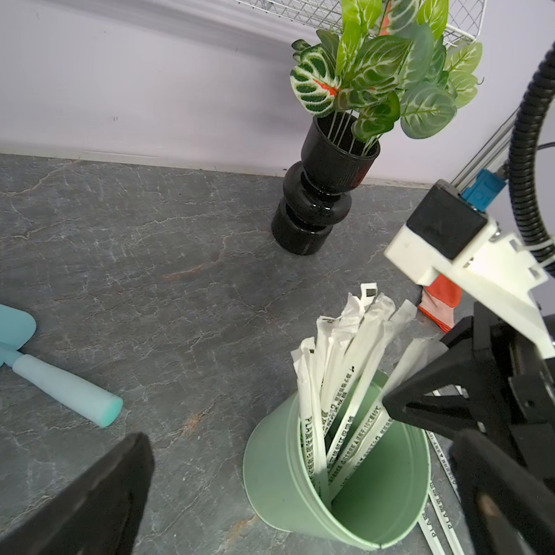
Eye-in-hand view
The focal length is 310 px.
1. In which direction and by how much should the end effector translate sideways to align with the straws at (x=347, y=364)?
1.3 in right.
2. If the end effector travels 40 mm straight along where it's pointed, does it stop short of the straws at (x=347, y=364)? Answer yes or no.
Yes.
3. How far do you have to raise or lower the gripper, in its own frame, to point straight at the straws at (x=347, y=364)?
2.0 in down.
